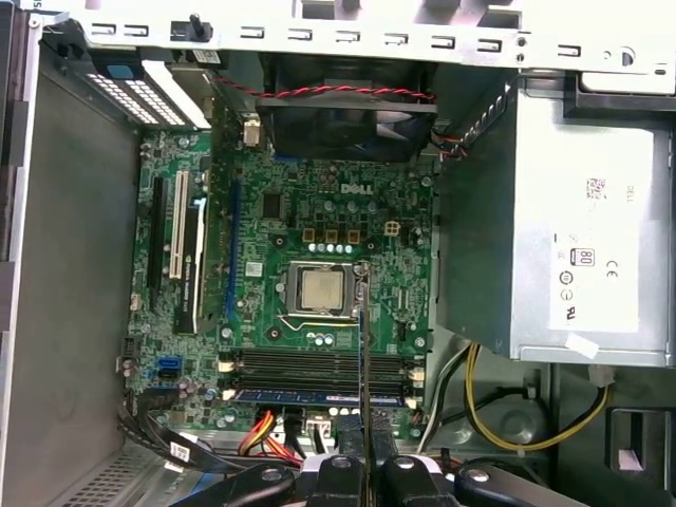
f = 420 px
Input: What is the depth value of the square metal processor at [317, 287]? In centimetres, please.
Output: approximately 33.6 centimetres
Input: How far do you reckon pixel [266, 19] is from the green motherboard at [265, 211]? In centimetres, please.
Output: approximately 17.1 centimetres
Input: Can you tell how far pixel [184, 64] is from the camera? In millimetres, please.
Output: approximately 231 millimetres
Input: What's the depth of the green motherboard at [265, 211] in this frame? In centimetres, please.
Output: approximately 34.3 centimetres
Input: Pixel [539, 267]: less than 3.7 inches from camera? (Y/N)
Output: N
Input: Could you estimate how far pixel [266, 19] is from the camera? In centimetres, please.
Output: approximately 19.0 centimetres
